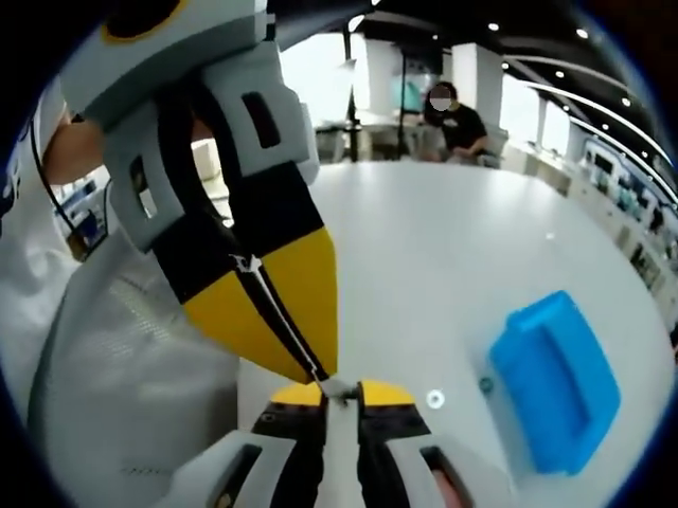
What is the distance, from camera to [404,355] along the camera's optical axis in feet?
0.62

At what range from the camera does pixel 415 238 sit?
12.75 inches

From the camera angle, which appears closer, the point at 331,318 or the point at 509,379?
the point at 331,318

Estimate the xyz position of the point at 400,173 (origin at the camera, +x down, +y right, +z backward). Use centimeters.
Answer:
(-26.1, 16.0, -55.4)

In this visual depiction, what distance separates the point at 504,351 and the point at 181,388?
1.013 ft

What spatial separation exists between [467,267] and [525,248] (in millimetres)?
167

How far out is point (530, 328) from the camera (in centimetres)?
16.6

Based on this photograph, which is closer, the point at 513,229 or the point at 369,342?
the point at 369,342

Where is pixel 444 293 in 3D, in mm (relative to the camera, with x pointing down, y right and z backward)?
(29, 120, -243)

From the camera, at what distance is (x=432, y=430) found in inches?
5.34

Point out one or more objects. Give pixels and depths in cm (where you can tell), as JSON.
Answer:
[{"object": "tweezers", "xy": [283, 321]}, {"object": "table", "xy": [424, 265], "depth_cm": 28.0}]

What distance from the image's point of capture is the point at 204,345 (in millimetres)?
198

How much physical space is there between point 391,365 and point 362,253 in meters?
0.16

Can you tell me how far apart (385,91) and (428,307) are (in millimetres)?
4282

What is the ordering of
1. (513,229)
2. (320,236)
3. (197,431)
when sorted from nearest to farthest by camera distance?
(320,236), (197,431), (513,229)

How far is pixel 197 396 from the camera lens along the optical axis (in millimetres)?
154

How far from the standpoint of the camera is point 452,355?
0.607ft

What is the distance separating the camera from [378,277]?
26.6cm
